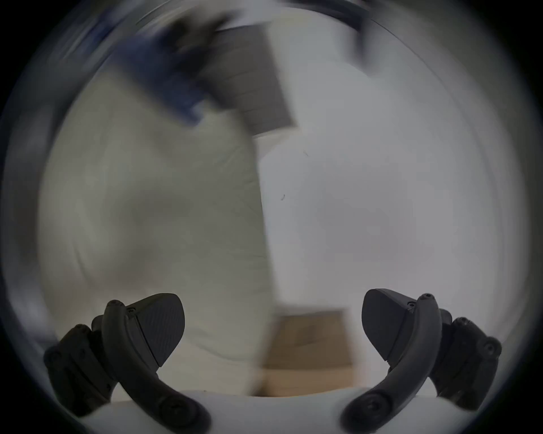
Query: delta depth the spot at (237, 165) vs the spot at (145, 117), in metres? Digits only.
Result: 0.562
